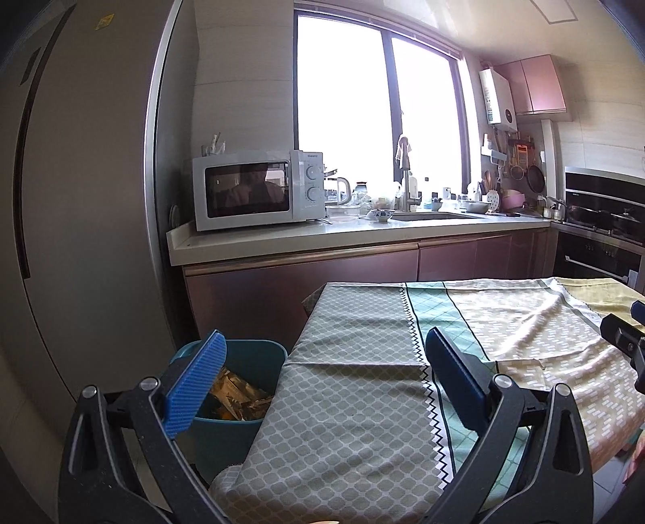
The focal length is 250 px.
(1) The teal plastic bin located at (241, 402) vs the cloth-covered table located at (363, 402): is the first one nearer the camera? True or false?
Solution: False.
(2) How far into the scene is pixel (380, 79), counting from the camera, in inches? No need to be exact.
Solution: 51 inches.
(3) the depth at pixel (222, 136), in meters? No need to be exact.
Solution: 0.99 meters.
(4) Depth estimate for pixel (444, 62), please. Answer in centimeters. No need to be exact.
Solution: 142 centimeters.
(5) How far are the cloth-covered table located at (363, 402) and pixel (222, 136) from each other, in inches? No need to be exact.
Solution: 46 inches.
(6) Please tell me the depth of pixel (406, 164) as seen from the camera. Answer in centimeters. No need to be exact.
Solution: 109 centimeters.
